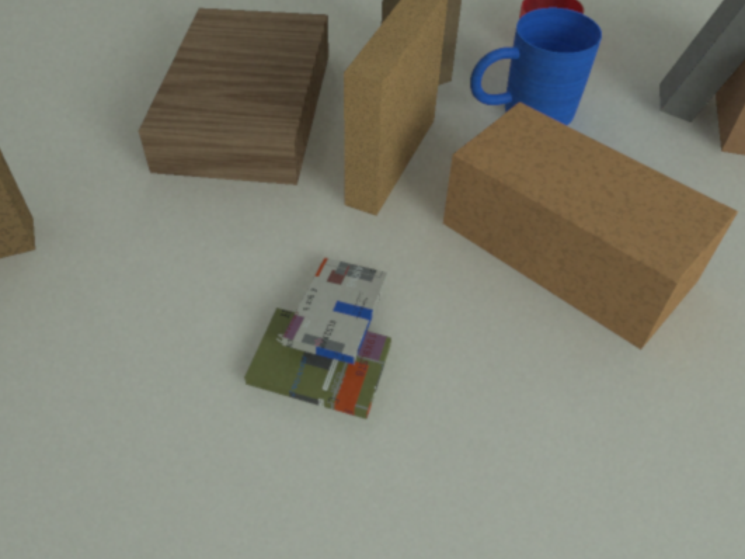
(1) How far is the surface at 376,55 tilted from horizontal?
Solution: 0°
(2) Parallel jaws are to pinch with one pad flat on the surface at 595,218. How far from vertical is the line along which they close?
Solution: 0°
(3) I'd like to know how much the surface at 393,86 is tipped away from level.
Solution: 90°
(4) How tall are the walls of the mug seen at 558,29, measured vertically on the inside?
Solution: 7.5 centimetres
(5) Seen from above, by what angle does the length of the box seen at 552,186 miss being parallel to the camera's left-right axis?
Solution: 42°
